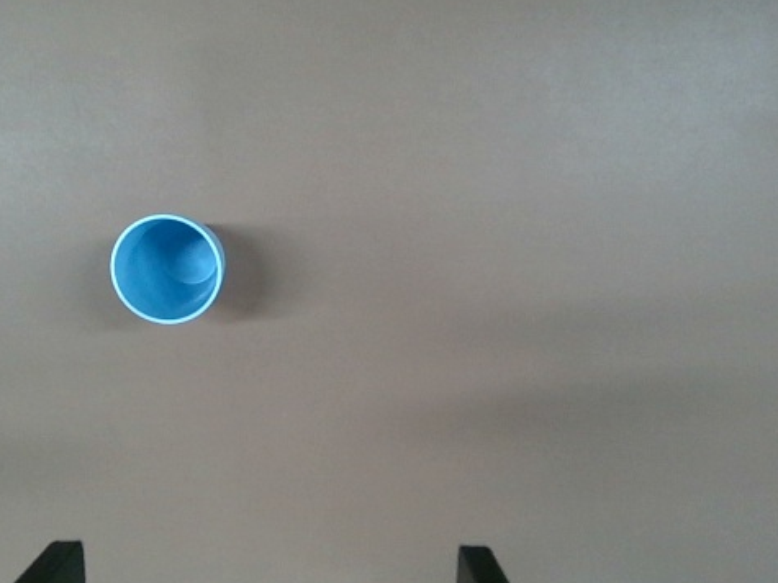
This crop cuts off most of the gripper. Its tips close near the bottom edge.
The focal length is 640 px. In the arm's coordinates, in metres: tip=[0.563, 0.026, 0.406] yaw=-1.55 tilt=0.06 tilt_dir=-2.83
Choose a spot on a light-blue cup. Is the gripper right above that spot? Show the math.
Light-blue cup: at (167, 259)
Where the gripper would land: (293, 316)
Error right in the picture ≈ -0.108 m
Error up in the picture ≈ 0.052 m
Picture right, in the arm's axes = (cos(yaw), sin(yaw)) = (cos(-1.55), sin(-1.55)) = (0.021, -1.000)
Picture up, in the arm's axes = (-sin(yaw), cos(yaw)) = (1.000, 0.021)
Move = error right × picture right + error up × picture up = -0.108 × (0.021, -1.000) + 0.052 × (1.000, 0.021) = (0.050, 0.109) m
Target = tip + move = (0.563, 0.026) + (0.050, 0.109) = (0.613, 0.135) m
Length of the move = √(0.050² + 0.109²) = 0.120 m
Lined up (within 0.02 m)? 0.120 ≥ 0.02, so no
